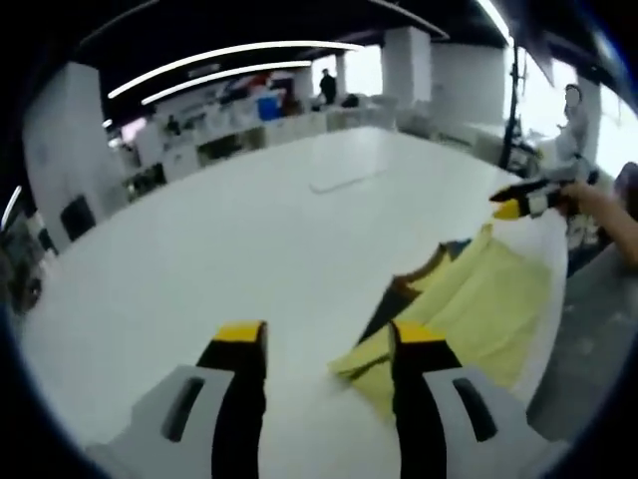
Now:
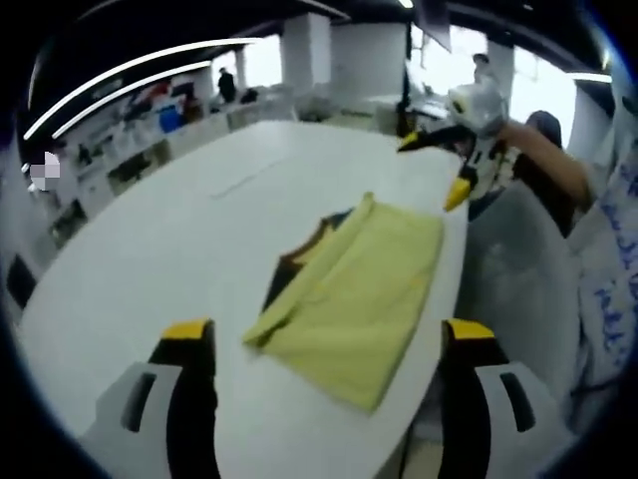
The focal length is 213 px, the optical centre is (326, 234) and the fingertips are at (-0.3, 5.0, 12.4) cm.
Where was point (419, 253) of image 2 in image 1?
[527, 303]
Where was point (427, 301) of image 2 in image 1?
[525, 359]
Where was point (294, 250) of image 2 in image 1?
[409, 274]
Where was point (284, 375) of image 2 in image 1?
[368, 418]
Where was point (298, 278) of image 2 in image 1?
[411, 308]
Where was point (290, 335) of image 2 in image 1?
[386, 375]
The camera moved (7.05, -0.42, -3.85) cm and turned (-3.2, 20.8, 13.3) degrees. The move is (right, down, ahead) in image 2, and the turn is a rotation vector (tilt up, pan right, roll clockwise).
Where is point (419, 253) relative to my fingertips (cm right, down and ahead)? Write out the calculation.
Match in image 1: (527, 303)
Lens distortion: too large to triangulate
Depth ~ 33.2 cm
Right of the camera ~ 15.6 cm
Down from the camera ~ 3.2 cm
From the fingertips = (right, down, depth) - fingertips = (15.6, 3.2, 33.2) - (-0.3, 5.0, 12.4) = (15.9, -1.8, 20.8) cm
Between the fingers? no
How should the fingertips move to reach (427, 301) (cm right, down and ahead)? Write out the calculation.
Match in image 1: (525, 359)
Lens distortion: too large to triangulate
Depth ~ 27.2 cm
Right of the camera ~ 14.6 cm
Down from the camera ~ 9.7 cm
From the fingertips = (right, down, depth) - fingertips = (14.6, 9.7, 27.2) - (-0.3, 5.0, 12.4) = (14.9, 4.7, 14.8) cm
Between the fingers? no
